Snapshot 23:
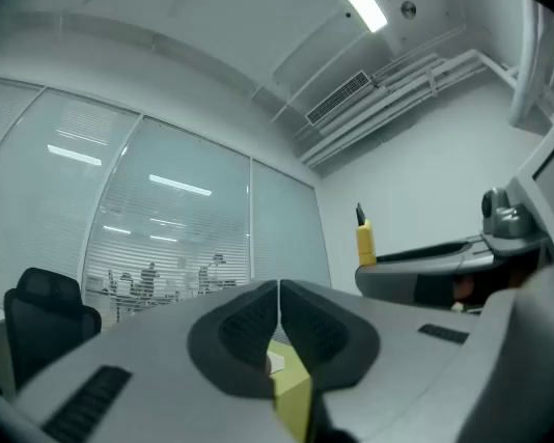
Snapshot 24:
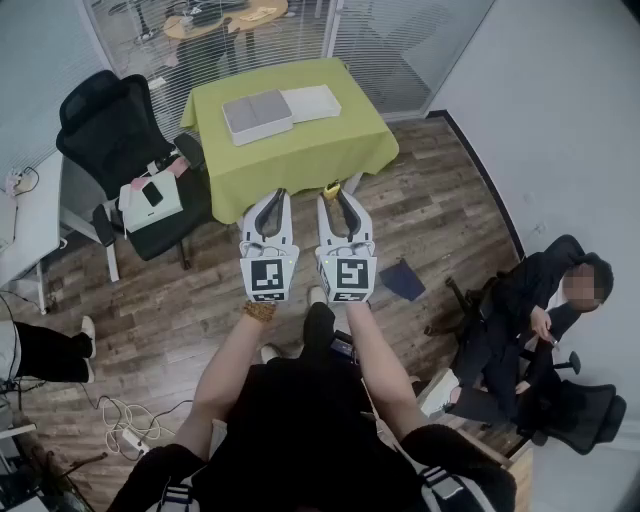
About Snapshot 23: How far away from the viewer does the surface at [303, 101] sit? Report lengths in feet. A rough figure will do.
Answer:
6 feet.
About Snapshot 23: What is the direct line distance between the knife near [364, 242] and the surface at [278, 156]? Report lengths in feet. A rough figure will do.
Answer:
6 feet.
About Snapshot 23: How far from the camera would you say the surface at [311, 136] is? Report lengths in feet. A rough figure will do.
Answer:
7 feet.
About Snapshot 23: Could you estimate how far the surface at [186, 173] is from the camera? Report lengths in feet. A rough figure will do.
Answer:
3 feet.
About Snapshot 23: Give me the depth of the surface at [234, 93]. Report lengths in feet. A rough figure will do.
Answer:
6 feet.
